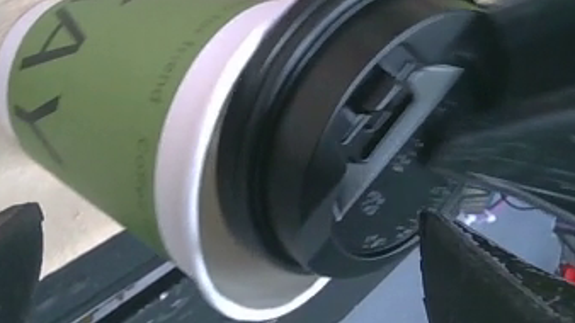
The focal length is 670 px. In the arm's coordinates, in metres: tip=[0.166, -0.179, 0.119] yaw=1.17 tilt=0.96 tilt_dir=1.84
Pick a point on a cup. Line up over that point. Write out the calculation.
Cup: pixel (114, 80)
Where the gripper would land: (208, 212)
Gap right in the picture ~ 0.003 m
Gap up in the picture ~ 0.024 m
Picture right, in the arm's axes = (cos(yaw), sin(yaw)) = (cos(1.17), sin(1.17)) = (0.390, 0.921)
Picture up, in the arm's axes = (-sin(yaw), cos(yaw)) = (-0.921, 0.390)
Move = gap right * picture right + gap up * picture up = 0.003 * (0.390, 0.921) + 0.024 * (-0.921, 0.390) = (-0.021, 0.012) m
New position = tip + move = (0.166, -0.179) + (-0.021, 0.012) = (0.145, -0.167) m
Distance to move = sqrt((-0.021)**2 + 0.012**2) = 0.024 m
Lined up already (within 0.02 m)? 0.024 >= 0.02, so no
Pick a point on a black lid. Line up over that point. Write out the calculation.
Black lid: pixel (373, 62)
Where the gripper would land: (208, 212)
Gap right in the picture ~ 0.022 m
Gap up in the picture ~ 0.035 m
Picture right, in the arm's axes = (cos(yaw), sin(yaw)) = (cos(1.17), sin(1.17)) = (0.390, 0.921)
Picture up, in the arm's axes = (-sin(yaw), cos(yaw)) = (-0.921, 0.390)
Move = gap right * picture right + gap up * picture up = 0.022 * (0.390, 0.921) + 0.035 * (-0.921, 0.390) = (-0.024, 0.034) m
New position = tip + move = (0.166, -0.179) + (-0.024, 0.034) = (0.142, -0.145) m
Distance to move = sqrt((-0.024)**2 + 0.034**2) = 0.042 m
Lined up already (within 0.02 m)? 0.042 >= 0.02, so no
